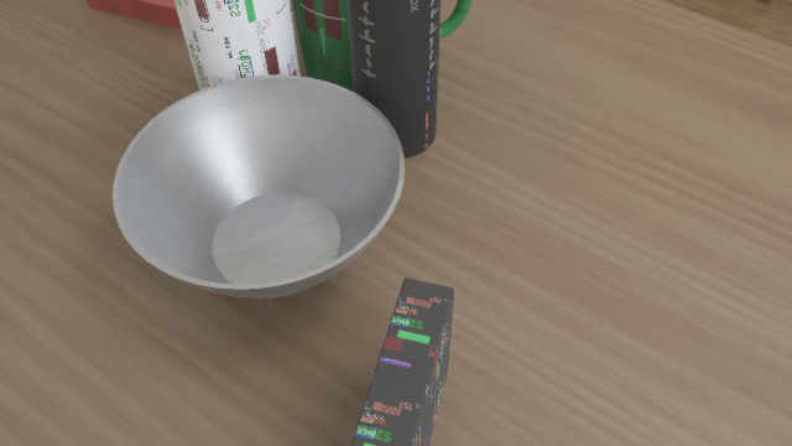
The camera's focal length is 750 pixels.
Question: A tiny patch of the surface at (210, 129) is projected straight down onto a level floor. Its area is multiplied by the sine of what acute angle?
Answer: 29°

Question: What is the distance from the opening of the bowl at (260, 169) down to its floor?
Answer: 6 cm

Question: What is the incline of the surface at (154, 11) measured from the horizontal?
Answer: 90°

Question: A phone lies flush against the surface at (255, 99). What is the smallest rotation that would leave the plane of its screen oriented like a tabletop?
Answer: 64°

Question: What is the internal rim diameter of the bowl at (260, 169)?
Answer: 15 cm

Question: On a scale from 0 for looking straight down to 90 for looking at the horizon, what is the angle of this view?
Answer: 39°

